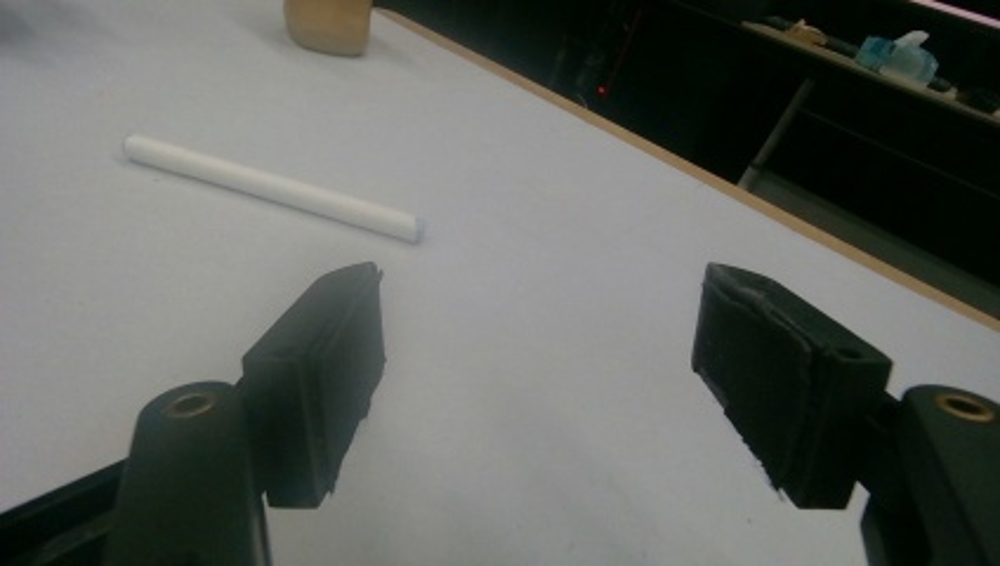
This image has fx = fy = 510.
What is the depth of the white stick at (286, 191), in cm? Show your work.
Actual size ≈ 14.5 cm
Endpoints: (124, 144), (420, 230)
Size in pixels = √((420 - 124)² + (230 - 144)²) = 308 px
Depth = focal length · actual size / size in pixels = 510 · 14.5 / 308 = 24.0 cm
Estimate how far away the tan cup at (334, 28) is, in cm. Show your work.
Actual size ≈ 6.5 cm
Endpoints: (288, 28), (369, 28)
Size in pixels = 369 - 288 = 81 px
Depth = focal length · actual size / size in pixels = 510 · 6.5 / 81 = 40.9 cm
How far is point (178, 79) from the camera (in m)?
0.325
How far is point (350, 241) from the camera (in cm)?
23.9
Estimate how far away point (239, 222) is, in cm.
22.8
